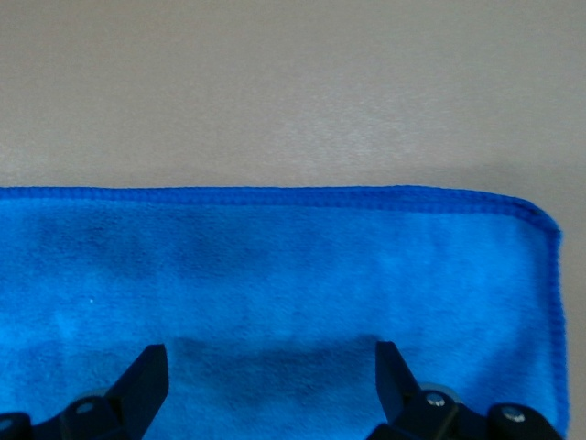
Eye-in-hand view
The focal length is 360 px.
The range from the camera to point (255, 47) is 14.0cm.
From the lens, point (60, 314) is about 14.8cm away.
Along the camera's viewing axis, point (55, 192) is 14.4cm out.
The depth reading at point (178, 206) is 14.6cm.
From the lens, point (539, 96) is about 14.4cm away.
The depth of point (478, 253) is 14.5cm.
